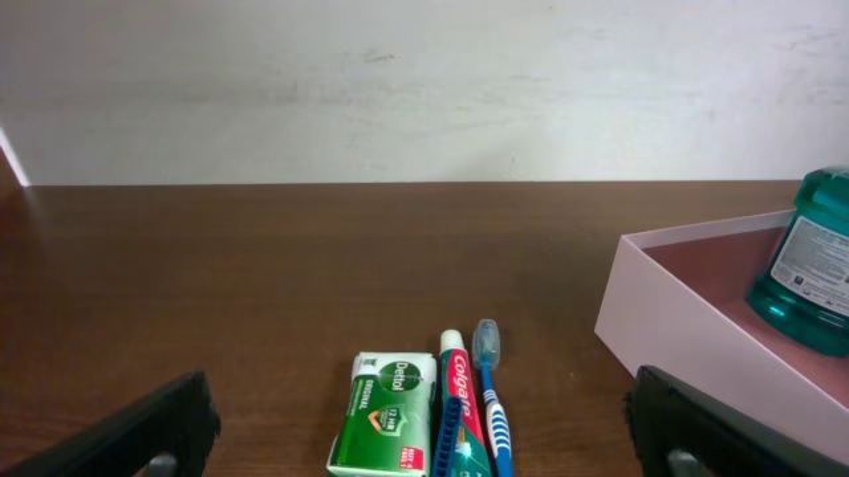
the blue mouthwash bottle left/right from fingers: Right: 289 millimeters.
the blue mouthwash bottle depth along approach from fingertips: 207 millimeters.
